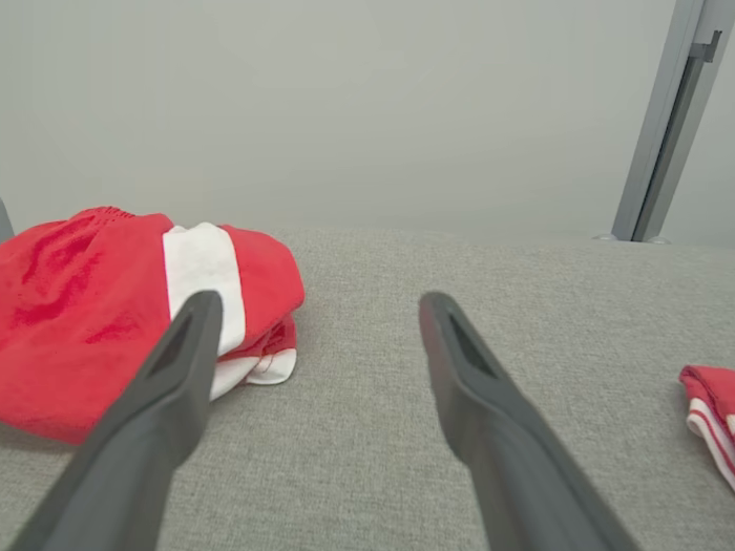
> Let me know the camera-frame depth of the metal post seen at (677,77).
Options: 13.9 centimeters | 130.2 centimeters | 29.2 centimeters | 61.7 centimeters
61.7 centimeters
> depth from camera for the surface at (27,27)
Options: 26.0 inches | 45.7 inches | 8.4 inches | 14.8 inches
26.0 inches
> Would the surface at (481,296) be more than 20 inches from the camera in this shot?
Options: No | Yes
No
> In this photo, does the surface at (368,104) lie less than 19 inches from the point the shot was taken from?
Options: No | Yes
No
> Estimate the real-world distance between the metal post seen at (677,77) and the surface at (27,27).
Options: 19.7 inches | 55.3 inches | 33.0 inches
33.0 inches
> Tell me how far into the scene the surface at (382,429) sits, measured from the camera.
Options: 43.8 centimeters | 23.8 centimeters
23.8 centimeters
